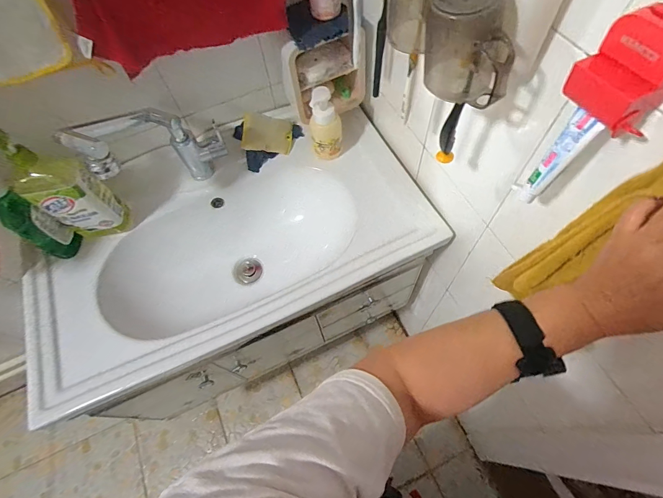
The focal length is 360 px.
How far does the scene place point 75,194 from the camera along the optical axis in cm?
62.4

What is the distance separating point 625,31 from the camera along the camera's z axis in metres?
0.27

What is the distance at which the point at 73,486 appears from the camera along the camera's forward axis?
48.44 inches

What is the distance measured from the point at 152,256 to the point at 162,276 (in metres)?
0.05

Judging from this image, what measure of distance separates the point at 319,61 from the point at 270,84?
0.451 ft

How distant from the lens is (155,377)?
62.5 centimetres

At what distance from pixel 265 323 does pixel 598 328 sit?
0.49 metres

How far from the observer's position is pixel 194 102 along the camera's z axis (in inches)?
29.63

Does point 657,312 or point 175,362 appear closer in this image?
point 657,312

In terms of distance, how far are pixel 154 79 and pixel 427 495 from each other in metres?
1.38

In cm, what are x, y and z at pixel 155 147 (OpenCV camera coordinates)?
(-39.2, -22.7, 79.4)

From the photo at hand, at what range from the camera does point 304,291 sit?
676 millimetres

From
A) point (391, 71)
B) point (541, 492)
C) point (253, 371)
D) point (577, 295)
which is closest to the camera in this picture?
point (577, 295)

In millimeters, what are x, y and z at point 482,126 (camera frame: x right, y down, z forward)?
(218, -175, 510)

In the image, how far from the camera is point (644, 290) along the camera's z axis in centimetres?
29.4

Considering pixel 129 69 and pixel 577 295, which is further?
pixel 129 69

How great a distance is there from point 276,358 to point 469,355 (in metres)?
0.76

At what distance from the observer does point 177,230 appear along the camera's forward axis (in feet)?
2.64

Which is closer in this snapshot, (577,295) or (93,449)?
(577,295)

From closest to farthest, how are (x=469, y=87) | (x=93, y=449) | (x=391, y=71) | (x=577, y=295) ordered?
(x=577, y=295), (x=469, y=87), (x=391, y=71), (x=93, y=449)

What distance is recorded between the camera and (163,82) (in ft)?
2.13

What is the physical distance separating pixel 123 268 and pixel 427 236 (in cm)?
63.5

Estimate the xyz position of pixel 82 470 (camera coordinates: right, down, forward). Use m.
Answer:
(-0.869, 0.771, 1.240)
